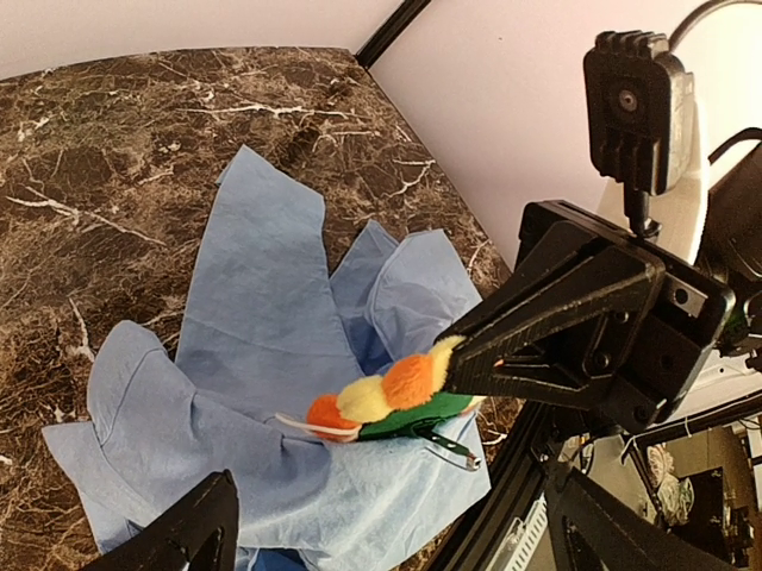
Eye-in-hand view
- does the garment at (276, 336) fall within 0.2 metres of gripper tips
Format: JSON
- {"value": false}
